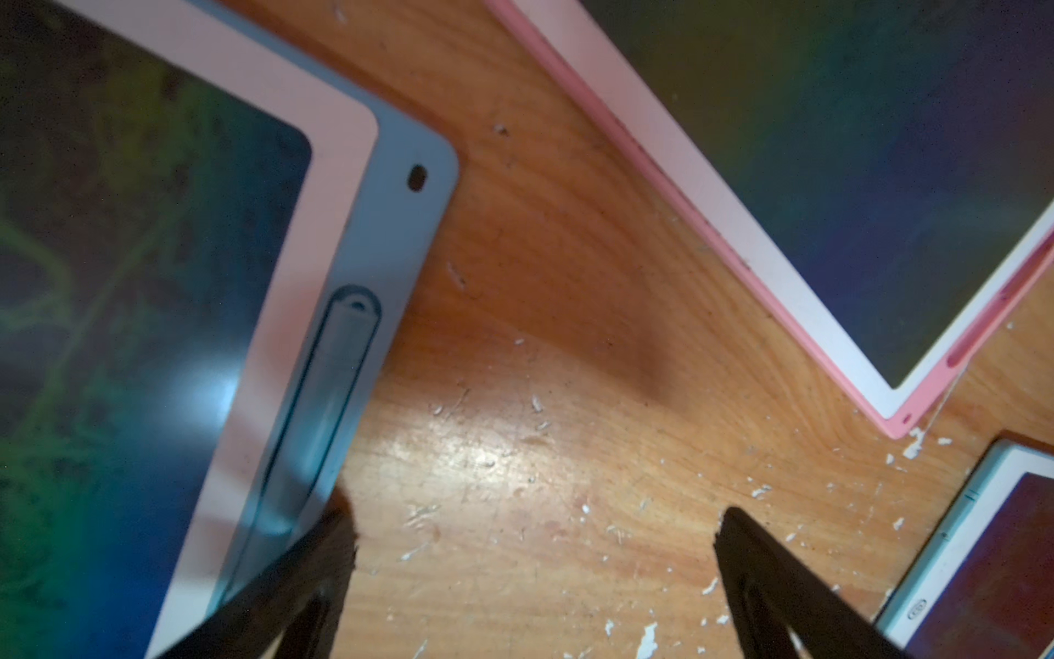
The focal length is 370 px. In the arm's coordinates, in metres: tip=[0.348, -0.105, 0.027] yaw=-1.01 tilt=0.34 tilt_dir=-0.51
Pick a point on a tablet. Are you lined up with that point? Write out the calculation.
Tablet: pixel (843, 135)
Where the gripper would land: (517, 494)
Error right in the picture ≈ 0.092 m
Error up in the picture ≈ 0.091 m
Picture right, in the arm's axes = (cos(yaw), sin(yaw)) = (cos(-1.01), sin(-1.01)) = (0.532, -0.847)
Picture up, in the arm's axes = (-sin(yaw), cos(yaw)) = (0.847, 0.532)
Move = error right × picture right + error up × picture up = 0.092 × (0.532, -0.847) + 0.091 × (0.847, 0.532) = (0.126, -0.030) m
Goal = tip + move = (0.348, -0.105) + (0.126, -0.030) = (0.474, -0.135) m
Distance to move = √(0.126² + (-0.030)²) = 0.130 m
Lined up (within 0.02 m)? 0.130 ≥ 0.02, so no
